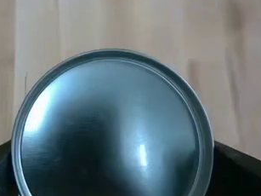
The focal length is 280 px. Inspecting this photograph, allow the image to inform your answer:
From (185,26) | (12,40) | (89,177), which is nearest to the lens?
(89,177)

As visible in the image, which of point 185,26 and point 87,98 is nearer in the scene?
point 87,98

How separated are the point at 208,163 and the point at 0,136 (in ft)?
0.700

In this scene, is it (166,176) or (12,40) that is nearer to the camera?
(166,176)

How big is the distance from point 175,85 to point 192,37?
21.8 cm

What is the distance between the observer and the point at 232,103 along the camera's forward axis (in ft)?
0.955

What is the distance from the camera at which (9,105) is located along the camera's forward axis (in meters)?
0.255

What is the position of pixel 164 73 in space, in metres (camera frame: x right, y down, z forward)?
(0.011, -0.008, 0.099)

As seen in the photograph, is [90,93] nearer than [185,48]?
Yes

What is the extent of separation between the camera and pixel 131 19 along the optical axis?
29.8 cm

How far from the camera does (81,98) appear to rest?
9.3cm

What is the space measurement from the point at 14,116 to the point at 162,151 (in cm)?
20.2

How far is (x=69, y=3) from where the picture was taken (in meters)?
0.292

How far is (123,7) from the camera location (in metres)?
0.301

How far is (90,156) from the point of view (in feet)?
0.295

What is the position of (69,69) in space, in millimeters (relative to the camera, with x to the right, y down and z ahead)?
(-21, -10, 94)

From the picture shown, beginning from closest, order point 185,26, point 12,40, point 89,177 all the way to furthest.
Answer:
point 89,177 → point 12,40 → point 185,26

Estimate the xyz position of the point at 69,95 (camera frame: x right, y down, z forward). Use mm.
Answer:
(-21, -1, 92)

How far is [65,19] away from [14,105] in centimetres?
10.6

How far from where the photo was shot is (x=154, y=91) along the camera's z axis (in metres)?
0.098

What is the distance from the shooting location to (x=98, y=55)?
9.6 centimetres

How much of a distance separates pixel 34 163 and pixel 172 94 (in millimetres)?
53

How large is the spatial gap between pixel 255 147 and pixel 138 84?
0.226 metres
